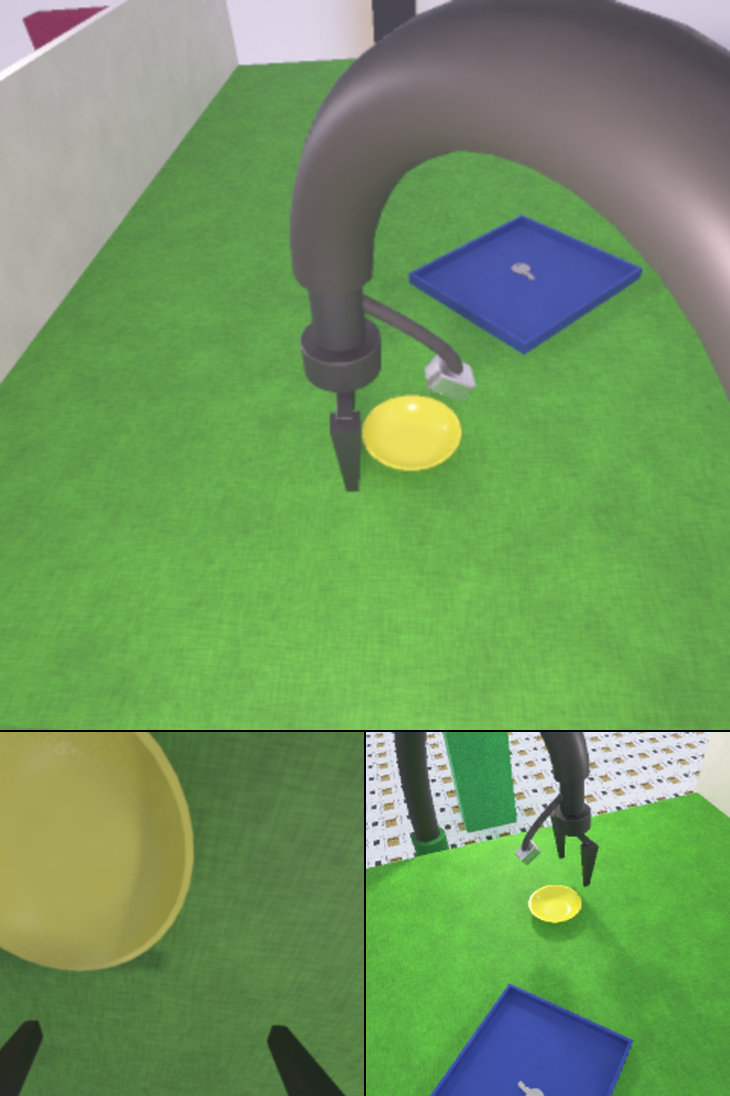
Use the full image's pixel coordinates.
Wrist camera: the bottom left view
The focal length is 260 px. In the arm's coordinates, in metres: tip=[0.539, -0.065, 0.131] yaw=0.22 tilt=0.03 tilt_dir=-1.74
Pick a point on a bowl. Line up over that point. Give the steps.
Bowl: pixel (53, 835)
Where the gripper would land: (155, 962)
Offset right in the image ≈ -0.048 m
Offset up in the image ≈ 0.075 m
Image right, in the arm's axes = (cos(yaw), sin(yaw)) = (cos(0.22), sin(0.22)) = (0.976, 0.218)
Image up, in the arm's axes = (-sin(yaw), cos(yaw)) = (-0.218, 0.976)
Move = offset right × image right + offset up × image up = -0.048 × (0.976, 0.218) + 0.075 × (-0.218, 0.976) = (-0.063, 0.063) m
Target = tip + move = (0.539, -0.065) + (-0.063, 0.063) = (0.476, -0.002) m
Distance to move = √((-0.063)² + 0.063²) = 0.089 m
Lined up before the move (within 0.02 m)? 0.089 ≥ 0.02, so no
